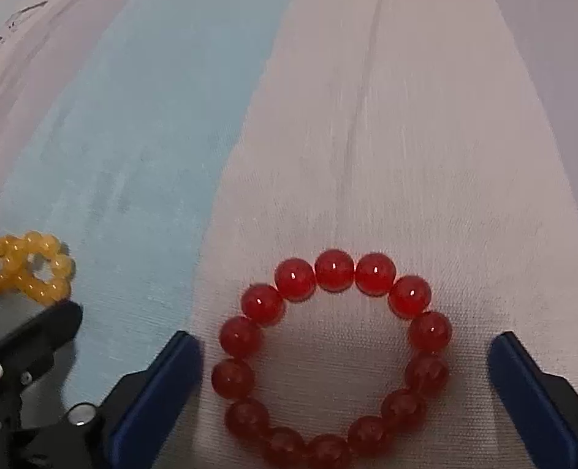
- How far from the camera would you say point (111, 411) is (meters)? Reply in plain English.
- It's 0.074 m away.
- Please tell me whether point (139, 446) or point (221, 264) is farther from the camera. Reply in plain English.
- point (221, 264)
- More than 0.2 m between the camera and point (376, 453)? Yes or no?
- no
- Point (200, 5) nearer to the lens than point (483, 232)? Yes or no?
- no
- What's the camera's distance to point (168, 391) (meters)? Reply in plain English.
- It's roughly 0.093 m from the lens.
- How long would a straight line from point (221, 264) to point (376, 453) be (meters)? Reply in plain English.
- Estimated: 0.082 m.
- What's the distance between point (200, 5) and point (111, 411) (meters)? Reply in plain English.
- Looks like 0.255 m.
